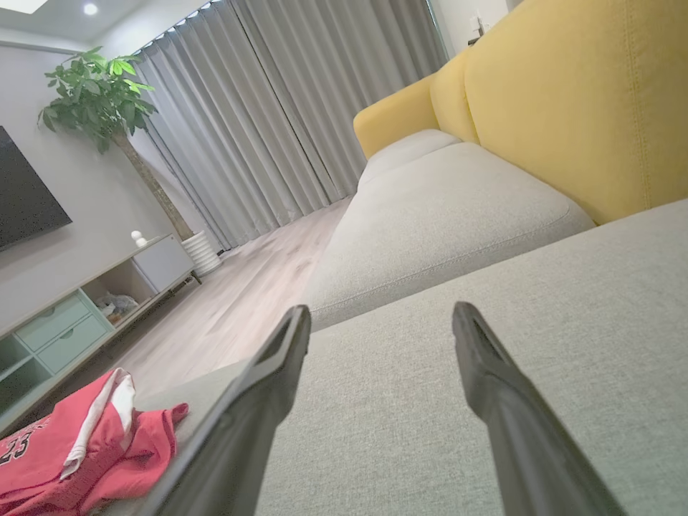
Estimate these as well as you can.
From the camera's point of view, which is nearer: the spot at (674, 114) or the spot at (512, 294)?

The spot at (512, 294).

Depth check: is the spot at (636, 130) in front of the spot at (413, 143) from the camera's point of view? Reply YES or NO.

YES.

In three-dimensional space, how far apart are the spot at (636, 130) and the spot at (608, 78)?

8.1 cm.

Estimate how far from the lens the spot at (374, 468) is.

22.9 cm.

